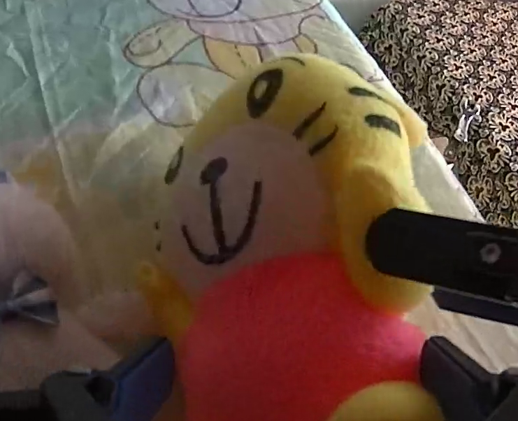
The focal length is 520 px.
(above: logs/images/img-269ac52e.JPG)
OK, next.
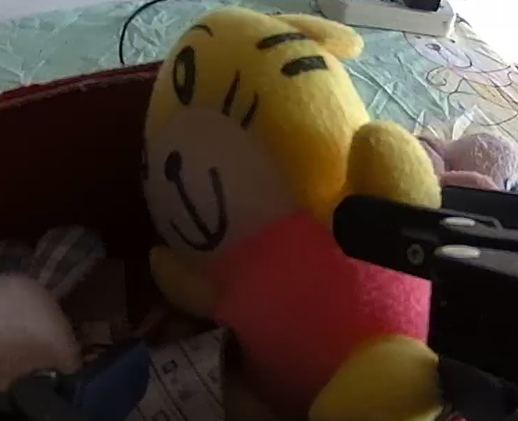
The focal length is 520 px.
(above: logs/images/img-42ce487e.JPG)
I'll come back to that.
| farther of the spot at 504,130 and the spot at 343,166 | the spot at 504,130 |
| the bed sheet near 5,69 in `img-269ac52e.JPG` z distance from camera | 12 inches |
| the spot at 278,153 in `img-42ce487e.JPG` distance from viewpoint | 6 inches |
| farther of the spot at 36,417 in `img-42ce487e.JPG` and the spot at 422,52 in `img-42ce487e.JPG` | the spot at 422,52 in `img-42ce487e.JPG` |
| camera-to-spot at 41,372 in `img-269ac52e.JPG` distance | 6 inches |
